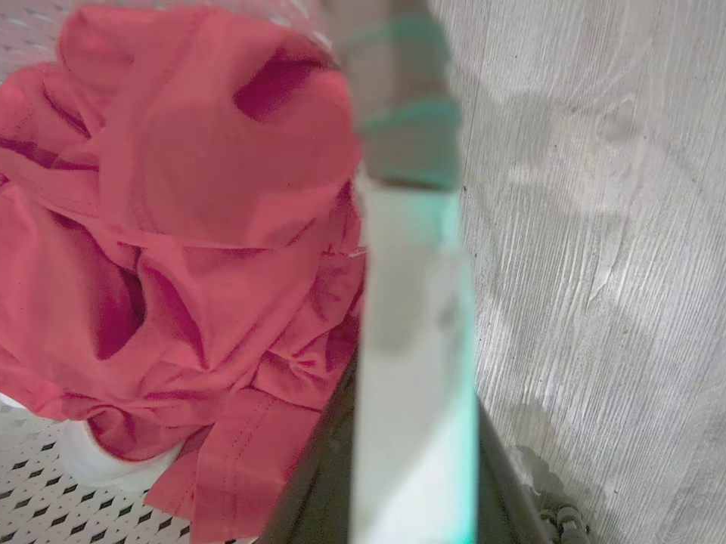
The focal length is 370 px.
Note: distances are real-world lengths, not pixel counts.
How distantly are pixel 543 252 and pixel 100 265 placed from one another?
296 mm

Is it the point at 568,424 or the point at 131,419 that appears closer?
the point at 131,419

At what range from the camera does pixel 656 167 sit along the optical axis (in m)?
0.27

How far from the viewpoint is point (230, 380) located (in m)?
0.16

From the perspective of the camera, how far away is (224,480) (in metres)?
0.16

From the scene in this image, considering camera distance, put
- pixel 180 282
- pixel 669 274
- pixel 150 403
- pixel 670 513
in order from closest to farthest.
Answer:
pixel 180 282, pixel 150 403, pixel 669 274, pixel 670 513

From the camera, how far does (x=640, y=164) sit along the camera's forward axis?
0.27 meters

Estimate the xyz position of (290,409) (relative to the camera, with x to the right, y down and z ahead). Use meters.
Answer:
(-0.031, 0.060, 0.167)

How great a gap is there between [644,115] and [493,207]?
0.13 meters

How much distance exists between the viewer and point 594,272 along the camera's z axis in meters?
0.30

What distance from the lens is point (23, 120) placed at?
0.16 metres

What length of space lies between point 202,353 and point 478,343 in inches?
9.68

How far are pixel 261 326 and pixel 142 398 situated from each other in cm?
6.3

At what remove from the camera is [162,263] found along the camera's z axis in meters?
0.14

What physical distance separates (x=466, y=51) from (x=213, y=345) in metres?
0.29

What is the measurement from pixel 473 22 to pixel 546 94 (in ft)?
0.27

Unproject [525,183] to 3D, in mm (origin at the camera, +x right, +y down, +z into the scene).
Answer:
(134, -74, 297)

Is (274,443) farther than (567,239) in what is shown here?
No

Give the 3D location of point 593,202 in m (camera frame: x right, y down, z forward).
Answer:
(0.187, -0.057, 0.285)

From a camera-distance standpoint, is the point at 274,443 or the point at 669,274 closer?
the point at 274,443

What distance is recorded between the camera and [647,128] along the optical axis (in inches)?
10.42

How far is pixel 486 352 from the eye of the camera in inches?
13.09

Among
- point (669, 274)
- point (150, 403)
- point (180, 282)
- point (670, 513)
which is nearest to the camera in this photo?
point (180, 282)
